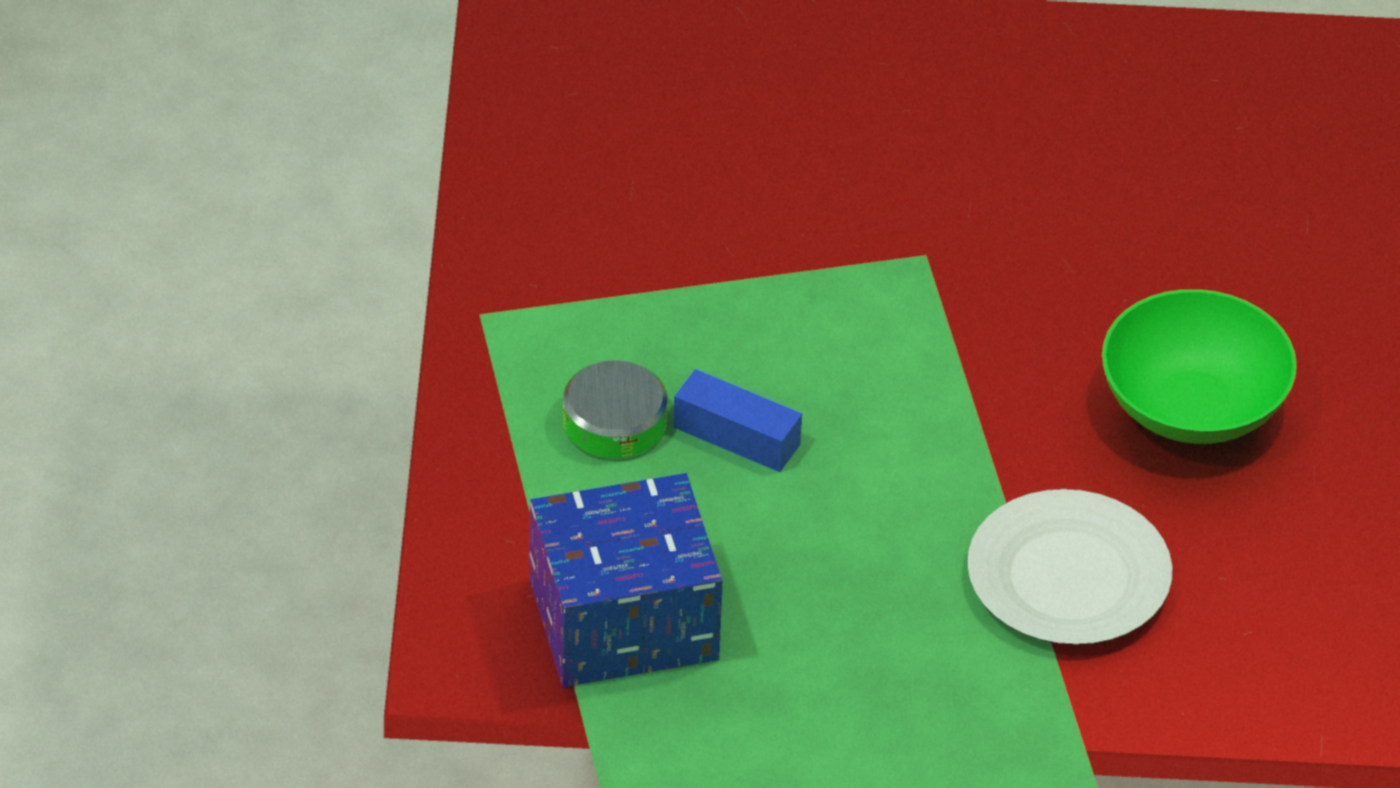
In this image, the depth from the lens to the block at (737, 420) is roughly 5.14 meters.
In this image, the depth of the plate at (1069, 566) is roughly 5.08 meters.
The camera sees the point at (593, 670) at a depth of 4.98 meters.
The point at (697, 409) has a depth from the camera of 5.15 meters.
